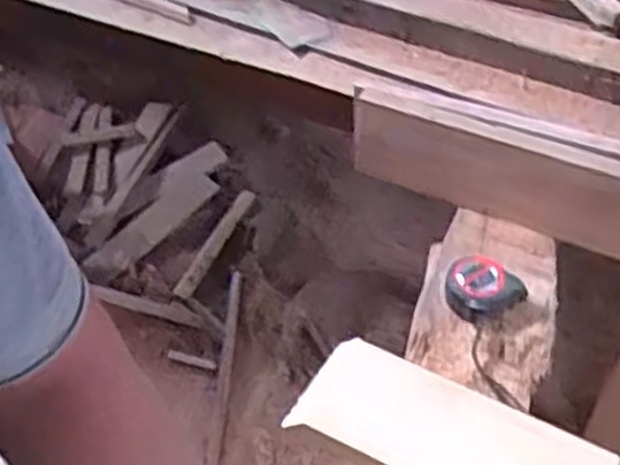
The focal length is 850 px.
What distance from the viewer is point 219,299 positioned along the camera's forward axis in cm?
191.1

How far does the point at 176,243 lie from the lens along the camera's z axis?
210.1 cm

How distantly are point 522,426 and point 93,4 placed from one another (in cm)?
86.0

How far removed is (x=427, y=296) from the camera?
2.943ft

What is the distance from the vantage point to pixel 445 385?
31.95 inches

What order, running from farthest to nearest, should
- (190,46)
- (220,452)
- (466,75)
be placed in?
(220,452), (190,46), (466,75)

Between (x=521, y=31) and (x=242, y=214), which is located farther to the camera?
(x=242, y=214)

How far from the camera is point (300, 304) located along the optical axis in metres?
1.86

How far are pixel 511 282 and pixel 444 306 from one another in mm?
74

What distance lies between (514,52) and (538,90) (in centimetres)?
6.3

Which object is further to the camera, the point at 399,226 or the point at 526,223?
the point at 399,226

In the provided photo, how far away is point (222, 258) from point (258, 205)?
17.8 cm

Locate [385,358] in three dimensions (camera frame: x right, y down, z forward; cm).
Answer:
(7.5, 12.5, 83.7)

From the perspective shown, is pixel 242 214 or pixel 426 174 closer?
pixel 426 174

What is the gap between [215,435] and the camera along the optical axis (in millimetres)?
1729

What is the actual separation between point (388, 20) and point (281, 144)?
97.9cm

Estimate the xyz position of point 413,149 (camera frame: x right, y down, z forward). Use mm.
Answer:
(123, -99, 998)

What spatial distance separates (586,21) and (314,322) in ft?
3.08

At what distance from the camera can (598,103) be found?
3.377 feet

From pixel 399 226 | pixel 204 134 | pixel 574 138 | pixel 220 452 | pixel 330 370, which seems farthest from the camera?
pixel 204 134

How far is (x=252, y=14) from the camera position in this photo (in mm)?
1189

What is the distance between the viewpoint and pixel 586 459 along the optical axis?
0.73 metres

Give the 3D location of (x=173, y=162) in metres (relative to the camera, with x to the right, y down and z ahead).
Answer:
(-0.355, -0.181, 2.211)
